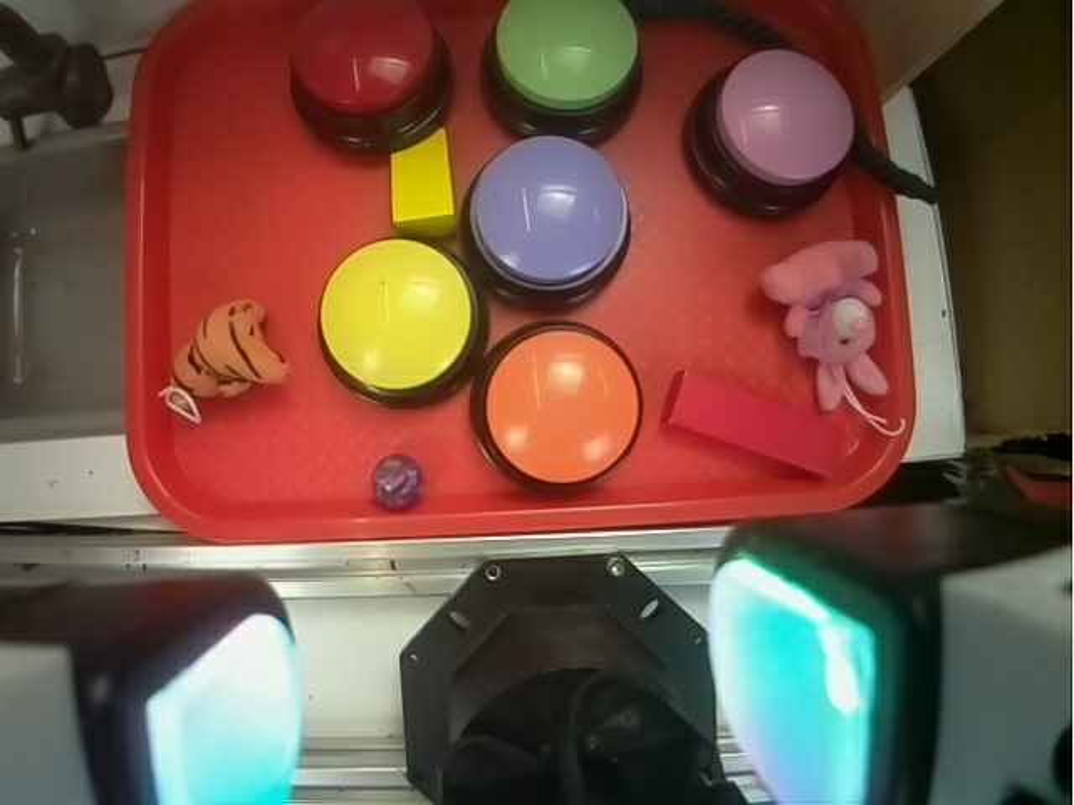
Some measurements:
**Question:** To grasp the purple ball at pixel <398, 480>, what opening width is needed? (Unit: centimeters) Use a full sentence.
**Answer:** Measured across, the purple ball at pixel <398, 480> comes to 2.4 cm.

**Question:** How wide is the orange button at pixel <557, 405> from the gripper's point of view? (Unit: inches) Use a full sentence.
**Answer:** Measured across, the orange button at pixel <557, 405> comes to 3.1 in.

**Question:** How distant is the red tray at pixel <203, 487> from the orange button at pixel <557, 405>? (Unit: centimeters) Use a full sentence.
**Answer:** distance from the orange button at pixel <557, 405> to the red tray at pixel <203, 487> is roughly 18.8 cm

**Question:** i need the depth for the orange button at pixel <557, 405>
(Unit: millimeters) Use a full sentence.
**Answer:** The orange button at pixel <557, 405> lies at roughly 254 mm from the camera.

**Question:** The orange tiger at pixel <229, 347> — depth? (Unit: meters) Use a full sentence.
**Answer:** The camera is separated from the orange tiger at pixel <229, 347> by 0.246 m.

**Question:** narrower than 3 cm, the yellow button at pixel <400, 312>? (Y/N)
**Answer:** N

